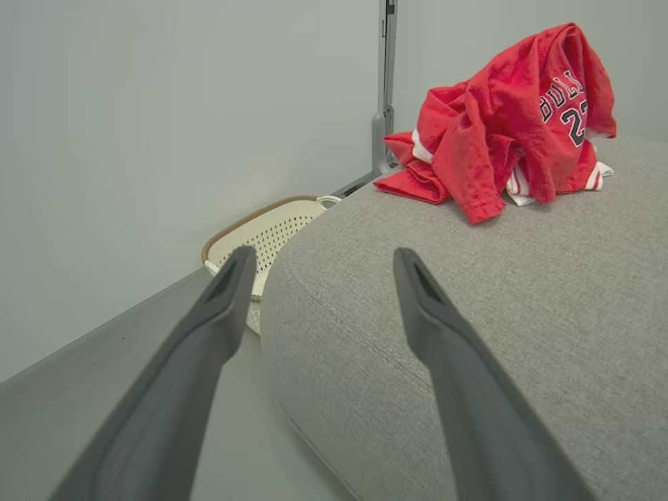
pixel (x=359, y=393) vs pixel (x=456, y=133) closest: pixel (x=359, y=393)
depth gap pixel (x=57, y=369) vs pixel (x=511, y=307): 276 millimetres
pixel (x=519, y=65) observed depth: 311 millimetres
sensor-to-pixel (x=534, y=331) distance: 229 millimetres
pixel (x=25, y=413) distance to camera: 462 millimetres
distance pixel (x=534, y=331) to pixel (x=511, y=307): 21 millimetres
